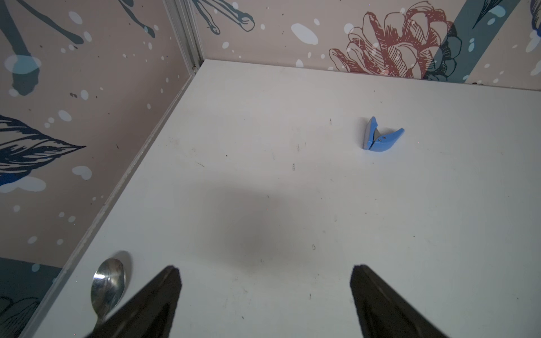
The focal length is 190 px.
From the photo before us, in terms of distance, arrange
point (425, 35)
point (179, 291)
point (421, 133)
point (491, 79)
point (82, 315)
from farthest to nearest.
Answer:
point (491, 79), point (425, 35), point (421, 133), point (82, 315), point (179, 291)

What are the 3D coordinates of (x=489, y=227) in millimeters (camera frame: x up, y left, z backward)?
(-73, -279, -238)

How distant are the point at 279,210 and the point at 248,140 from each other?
0.13 m

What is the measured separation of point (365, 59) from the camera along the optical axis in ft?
1.42

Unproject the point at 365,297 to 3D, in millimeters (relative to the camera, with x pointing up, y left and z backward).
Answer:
(-55, -43, -84)

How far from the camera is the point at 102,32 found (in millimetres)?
276

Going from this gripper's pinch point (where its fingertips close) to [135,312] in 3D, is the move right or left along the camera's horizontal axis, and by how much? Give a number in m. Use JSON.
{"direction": "left", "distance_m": 0.046}

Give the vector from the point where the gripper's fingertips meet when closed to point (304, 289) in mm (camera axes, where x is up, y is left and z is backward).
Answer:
(-76, -40, -111)

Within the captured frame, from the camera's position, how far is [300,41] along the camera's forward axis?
1.411 ft

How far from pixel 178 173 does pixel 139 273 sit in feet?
0.42

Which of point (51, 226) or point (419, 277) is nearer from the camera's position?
point (419, 277)

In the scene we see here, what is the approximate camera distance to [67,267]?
0.25 meters

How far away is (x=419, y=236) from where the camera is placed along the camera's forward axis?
0.23 m

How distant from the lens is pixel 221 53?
48.1cm

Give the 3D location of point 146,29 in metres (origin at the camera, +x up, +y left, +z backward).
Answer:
(0.237, 0.224, -0.351)

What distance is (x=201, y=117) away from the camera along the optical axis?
0.35 m

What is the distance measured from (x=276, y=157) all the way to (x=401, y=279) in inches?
8.19

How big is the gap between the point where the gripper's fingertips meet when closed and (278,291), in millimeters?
136

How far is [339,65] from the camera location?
450mm

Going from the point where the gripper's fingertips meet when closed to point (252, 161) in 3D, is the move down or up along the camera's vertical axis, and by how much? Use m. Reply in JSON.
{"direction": "up", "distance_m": 0.056}

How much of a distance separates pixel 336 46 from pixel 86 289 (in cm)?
56.4

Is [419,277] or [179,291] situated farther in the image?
[419,277]

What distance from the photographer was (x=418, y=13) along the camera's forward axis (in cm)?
36.3

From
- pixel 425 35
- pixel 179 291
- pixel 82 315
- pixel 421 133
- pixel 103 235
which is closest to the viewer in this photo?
pixel 179 291

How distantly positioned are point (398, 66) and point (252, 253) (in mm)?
486

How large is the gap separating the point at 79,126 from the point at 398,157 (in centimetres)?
47.0

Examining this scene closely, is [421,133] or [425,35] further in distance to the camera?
[425,35]
